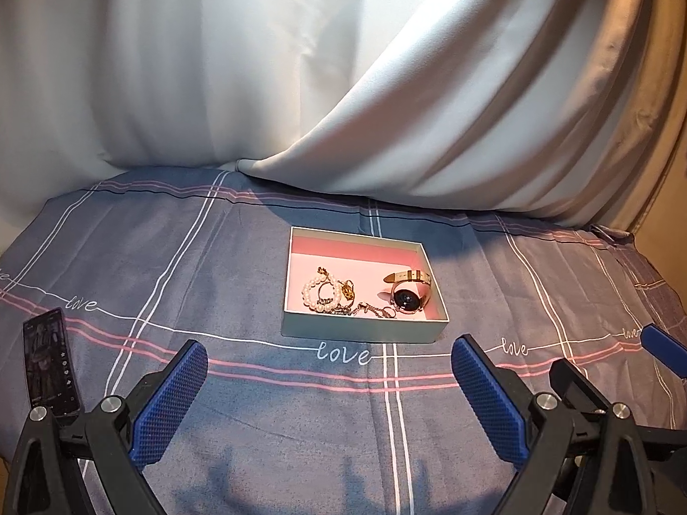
Not the length, the width: how wide is the box @ (361, 259)? Reply in plain English.
Answer: Measured across, the box @ (361, 259) comes to 21.2 cm.
please estimate depth for the box @ (361, 259)
Reply in plain English.
Answer: The camera sees the box @ (361, 259) at a depth of 47.2 cm.
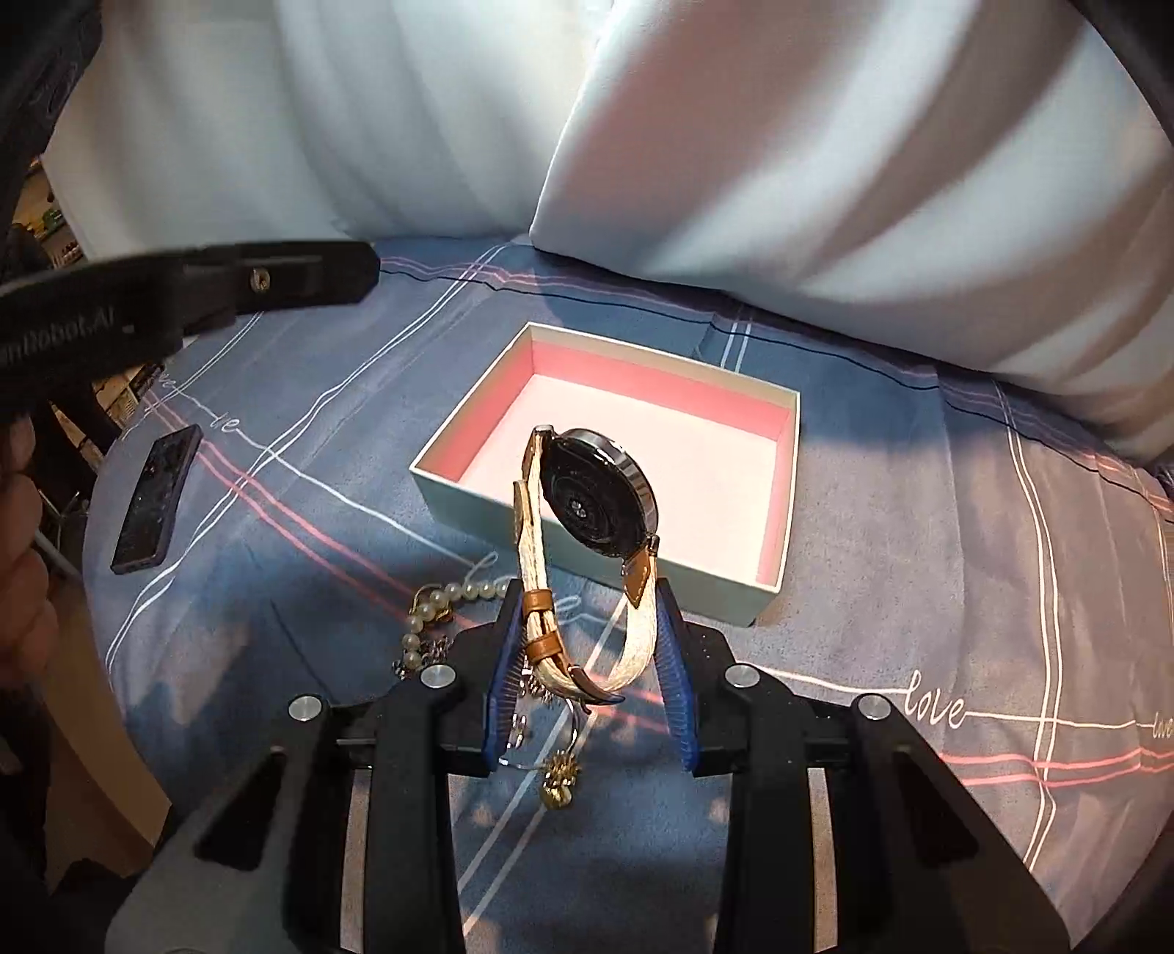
Not the length, the width: how wide is the tan-strapped watch? Reply in plain English.
Answer: Measured across, the tan-strapped watch comes to 3.6 cm.
please estimate depth for the tan-strapped watch
Reply in plain English.
Answer: The camera sees the tan-strapped watch at a depth of 12.4 cm.
